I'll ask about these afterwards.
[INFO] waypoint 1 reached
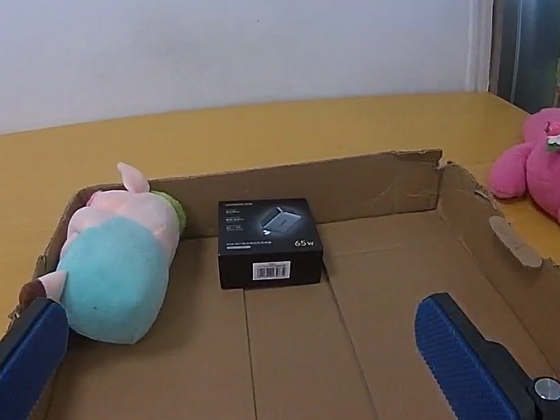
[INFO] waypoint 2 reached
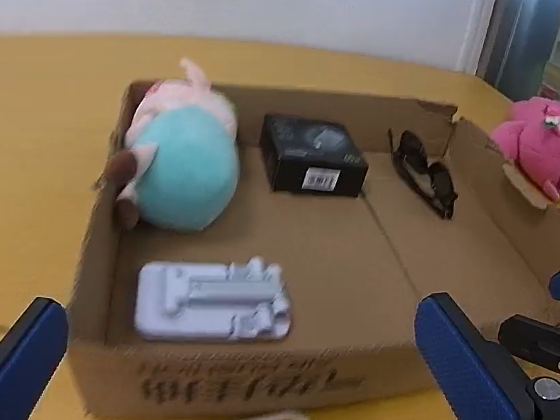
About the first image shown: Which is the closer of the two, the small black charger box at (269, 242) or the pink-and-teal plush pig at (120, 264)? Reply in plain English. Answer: Of the small black charger box at (269, 242) and the pink-and-teal plush pig at (120, 264), the shallower in depth is the pink-and-teal plush pig.
